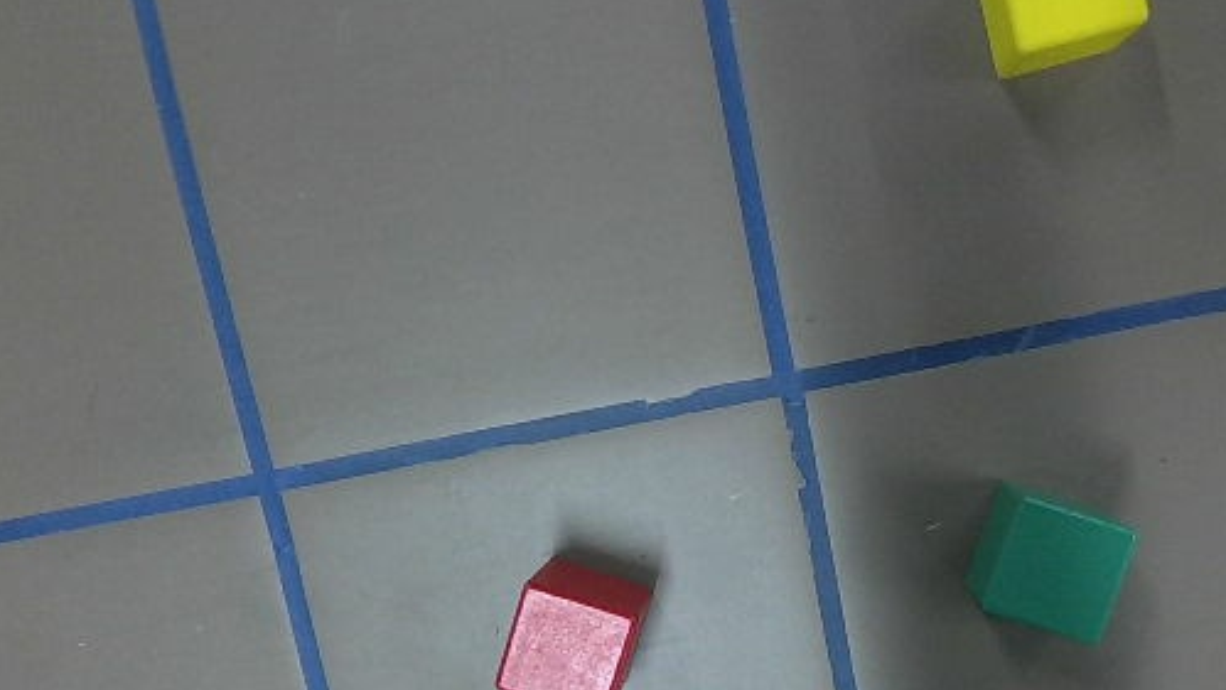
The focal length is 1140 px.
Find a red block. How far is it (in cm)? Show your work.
Pixel: (576, 620)
Endpoints: (514, 619), (630, 657)
Span in pixels = √((630 − 514)² + (657 − 619)²) = 122 px
True span ≈ 5.0 cm
Depth = focal length × true span / span in pixels = 1140 × 5.0 / 122 = 46.7 cm
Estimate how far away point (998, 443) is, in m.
0.49
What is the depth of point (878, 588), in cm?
50.7
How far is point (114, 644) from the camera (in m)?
0.53
